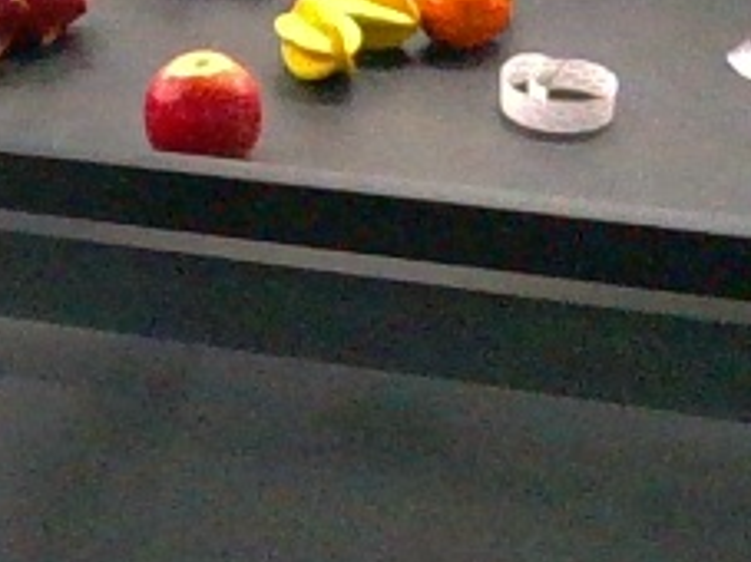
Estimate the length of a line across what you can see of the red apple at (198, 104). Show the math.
Actual span ≈ 8.7 cm
Edge pixels: (147, 104), (259, 104)
Span in pixels = 259 − 147 = 112 px
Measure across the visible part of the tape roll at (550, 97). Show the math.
Actual span ≈ 9.5 cm
Edge pixels: (501, 94), (617, 94)
Span in pixels = 617 − 501 = 116 px
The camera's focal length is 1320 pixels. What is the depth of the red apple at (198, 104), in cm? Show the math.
Distance = focal length × actual span ÷ span in pixels = 1320 × 8.7 ÷ 112 = 102.5 cm
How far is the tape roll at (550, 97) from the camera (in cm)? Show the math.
Distance = focal length × actual span ÷ span in pixels = 1320 × 9.5 ÷ 116 = 108.1 cm
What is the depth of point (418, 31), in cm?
124.7
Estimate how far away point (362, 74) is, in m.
1.18
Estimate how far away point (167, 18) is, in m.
1.29
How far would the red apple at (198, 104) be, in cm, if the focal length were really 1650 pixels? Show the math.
Distance = focal length × actual span ÷ span in pixels = 1650 × 8.7 ÷ 112 = 128.2 cm
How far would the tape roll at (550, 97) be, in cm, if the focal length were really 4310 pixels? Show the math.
Distance = focal length × actual span ÷ span in pixels = 4310 × 9.5 ÷ 116 = 353.0 cm
